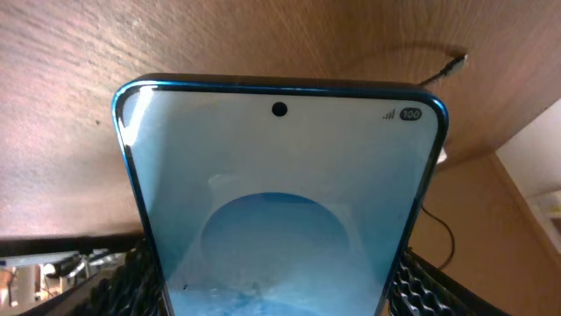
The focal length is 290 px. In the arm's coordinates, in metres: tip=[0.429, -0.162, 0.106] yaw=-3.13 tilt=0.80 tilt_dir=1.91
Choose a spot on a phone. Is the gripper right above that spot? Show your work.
Phone: at (281, 165)
Going straight down, the gripper lands at: (278, 259)
Gap right in the image ~ 0.007 m
Gap up in the image ~ 0.036 m
Image right, in the arm's axes = (cos(yaw), sin(yaw)) = (cos(-3.13), sin(-3.13)) = (-1.000, -0.012)
Image up, in the arm's axes = (-sin(yaw), cos(yaw)) = (0.012, -1.000)
Move = gap right * image right + gap up * image up = 0.007 * (-1.000, -0.012) + 0.036 * (0.012, -1.000) = (-0.007, -0.036) m
Target = tip + move = (0.429, -0.162) + (-0.007, -0.036) = (0.422, -0.198) m
Length of the move = sqrt((-0.007)**2 + (-0.036)**2) = 0.037 m
Lined up (within 0.02 m)? 0.037 >= 0.02, so no
